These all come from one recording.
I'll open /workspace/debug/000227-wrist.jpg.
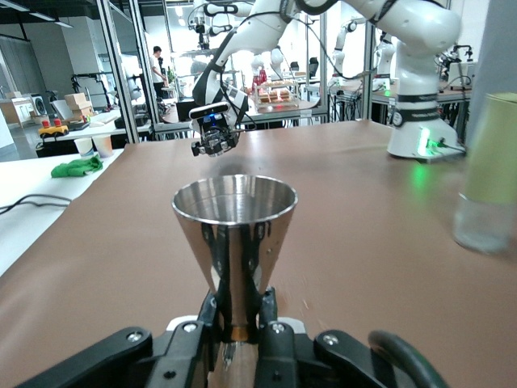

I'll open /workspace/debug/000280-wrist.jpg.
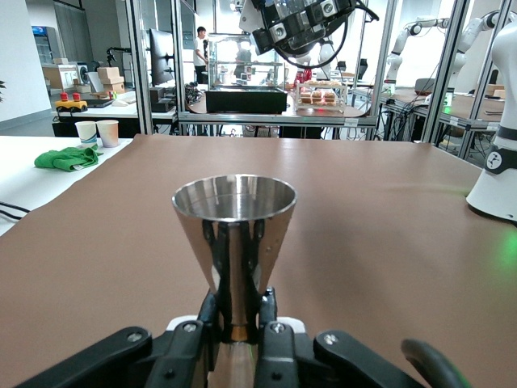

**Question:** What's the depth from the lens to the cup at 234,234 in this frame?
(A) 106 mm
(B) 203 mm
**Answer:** (A)

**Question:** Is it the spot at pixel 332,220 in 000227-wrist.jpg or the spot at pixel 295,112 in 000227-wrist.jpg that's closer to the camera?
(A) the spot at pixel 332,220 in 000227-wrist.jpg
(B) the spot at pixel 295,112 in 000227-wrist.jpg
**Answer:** (A)

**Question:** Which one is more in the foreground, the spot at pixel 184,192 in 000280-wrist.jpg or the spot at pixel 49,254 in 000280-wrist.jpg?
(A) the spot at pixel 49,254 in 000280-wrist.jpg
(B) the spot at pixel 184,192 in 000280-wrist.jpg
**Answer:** (B)

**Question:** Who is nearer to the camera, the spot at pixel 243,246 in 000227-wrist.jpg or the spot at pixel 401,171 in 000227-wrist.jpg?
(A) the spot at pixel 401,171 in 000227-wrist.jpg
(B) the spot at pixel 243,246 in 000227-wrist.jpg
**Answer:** (B)

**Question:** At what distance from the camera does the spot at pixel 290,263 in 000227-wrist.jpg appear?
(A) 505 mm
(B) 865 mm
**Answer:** (A)

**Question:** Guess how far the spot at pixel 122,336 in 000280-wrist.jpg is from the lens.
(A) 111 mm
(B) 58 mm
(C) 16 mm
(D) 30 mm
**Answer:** (A)

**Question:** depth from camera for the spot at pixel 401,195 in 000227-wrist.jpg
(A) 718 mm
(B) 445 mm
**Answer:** (A)

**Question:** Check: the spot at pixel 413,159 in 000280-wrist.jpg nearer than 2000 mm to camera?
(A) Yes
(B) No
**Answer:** (A)

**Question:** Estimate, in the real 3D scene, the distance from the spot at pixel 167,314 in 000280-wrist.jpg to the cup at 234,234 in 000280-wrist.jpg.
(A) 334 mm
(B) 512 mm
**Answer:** (A)

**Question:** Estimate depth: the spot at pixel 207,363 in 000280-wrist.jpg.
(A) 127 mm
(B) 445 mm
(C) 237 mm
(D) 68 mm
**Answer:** (A)

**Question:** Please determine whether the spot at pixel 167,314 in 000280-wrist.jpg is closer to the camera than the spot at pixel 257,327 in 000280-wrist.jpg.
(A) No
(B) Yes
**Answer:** (A)

